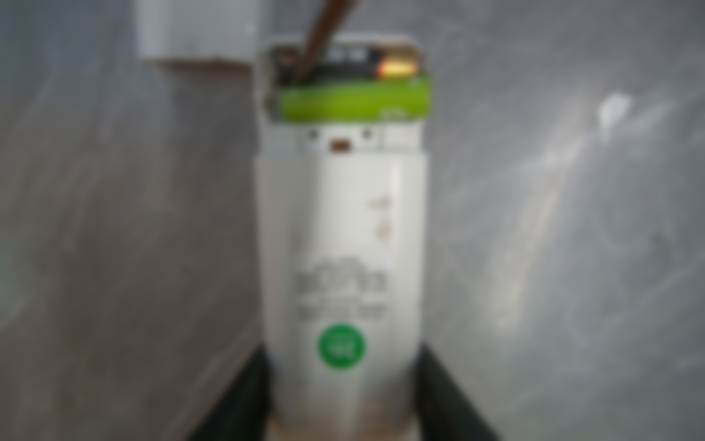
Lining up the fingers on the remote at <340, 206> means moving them 0 cm left and 6 cm up.
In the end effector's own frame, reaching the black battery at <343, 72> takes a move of 0 cm right, 9 cm up and 2 cm forward.
